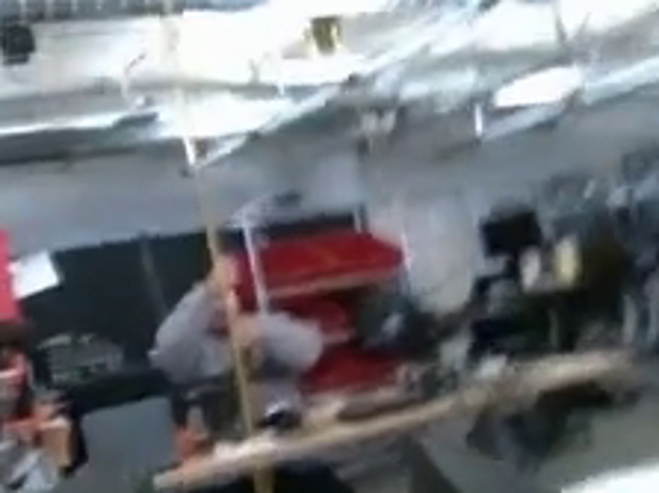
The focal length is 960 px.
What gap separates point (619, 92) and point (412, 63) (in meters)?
1.126

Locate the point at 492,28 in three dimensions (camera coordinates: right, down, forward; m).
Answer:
(0.837, -1.161, 5.380)

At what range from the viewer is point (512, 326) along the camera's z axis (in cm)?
429.7

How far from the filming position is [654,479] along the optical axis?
0.322 m

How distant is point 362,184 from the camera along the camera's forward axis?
535.8cm

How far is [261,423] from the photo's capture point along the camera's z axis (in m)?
2.699

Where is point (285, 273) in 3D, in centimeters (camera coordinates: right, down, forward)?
(-23.1, 13.2, 463.0)

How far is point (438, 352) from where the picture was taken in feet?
11.992

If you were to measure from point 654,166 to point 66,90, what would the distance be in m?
3.143

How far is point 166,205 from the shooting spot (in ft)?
16.703

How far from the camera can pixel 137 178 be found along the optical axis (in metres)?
5.051

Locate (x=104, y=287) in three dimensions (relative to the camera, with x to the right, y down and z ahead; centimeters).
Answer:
(-111.9, 20.4, 462.1)

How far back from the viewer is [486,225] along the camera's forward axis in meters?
5.352

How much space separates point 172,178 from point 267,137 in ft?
1.890

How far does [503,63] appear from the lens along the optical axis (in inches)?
216.45
